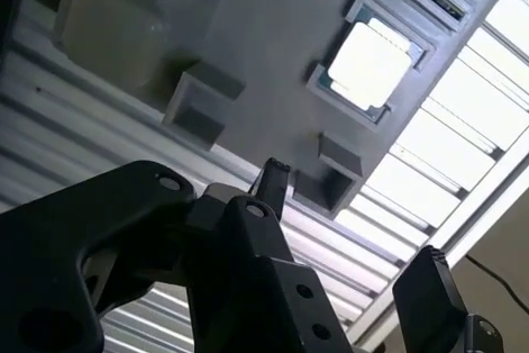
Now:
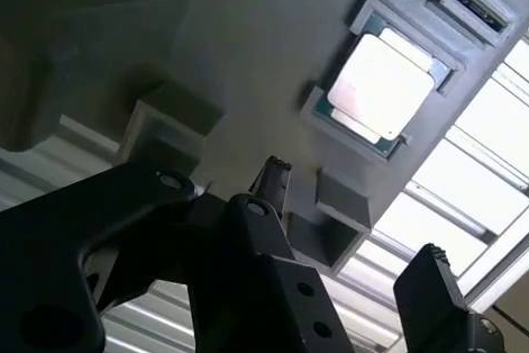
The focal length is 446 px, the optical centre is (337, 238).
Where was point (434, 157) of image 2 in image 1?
[413, 124]
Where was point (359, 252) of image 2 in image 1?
[352, 205]
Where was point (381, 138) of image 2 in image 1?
[370, 106]
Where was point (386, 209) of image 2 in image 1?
[375, 168]
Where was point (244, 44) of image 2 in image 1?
[262, 30]
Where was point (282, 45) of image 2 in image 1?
[292, 31]
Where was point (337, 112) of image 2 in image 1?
[335, 85]
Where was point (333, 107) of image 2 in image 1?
[332, 80]
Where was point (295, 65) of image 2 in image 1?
[302, 48]
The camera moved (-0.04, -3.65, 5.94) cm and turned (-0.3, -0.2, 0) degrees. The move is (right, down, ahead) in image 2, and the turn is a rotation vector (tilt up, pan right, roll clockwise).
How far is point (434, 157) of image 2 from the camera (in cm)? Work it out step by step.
Match in image 1: (413, 124)
Lens distortion: small
Without the rotation = (413, 124) rotated by (0.3, 0.2, 0) degrees = (415, 121)
Disparity in y = 121 - 157 = -36 px
Pixels from centre = 121 - 238 = -117 px
Depth = (focal length * move down - pixels from centre * move ahead) / disparity = (446 * (-3.65) - (-117) * 5.94) / (-36) = (-1627.9 - (-694.98)) / (-36) = -932.92 / (-36) = 25.9 cm
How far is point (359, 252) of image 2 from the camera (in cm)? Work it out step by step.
Match in image 1: (352, 205)
Lens distortion: small
Without the rotation = (352, 205) rotated by (0.3, 0.2, 0) degrees = (354, 203)
Disparity in y = 203 - 252 = -49 px
Pixels from centre = 203 - 238 = -35 px
Depth = (focal length * move down - pixels from centre * move ahead) / disparity = (446 * (-3.65) - (-35) * 5.94) / (-49) = (-1627.9 - (-207.9)) / (-49) = -1420 / (-49) = 29.0 cm
